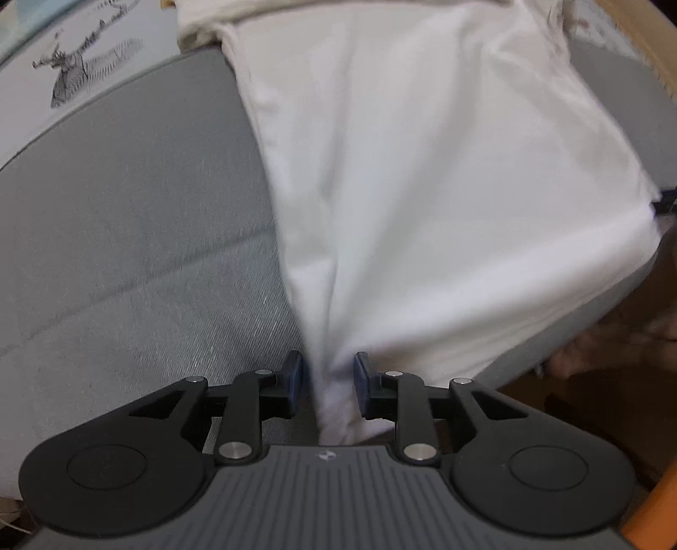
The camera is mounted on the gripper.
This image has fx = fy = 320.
Relative to the camera, the point at 163,493 sits at a depth of 4.3 centimetres.
The distance from the point at 428,233 to the point at 184,167 is 16.7 centimetres.
A straight line from the point at 370,213 to the point at 439,180 would be 4.9 centimetres long.
The straight-line distance between the point at 163,493 and the point at 198,356 is 13.6 centimetres.
The point at 428,233 has a depth from the camera of 17.2 centimetres.
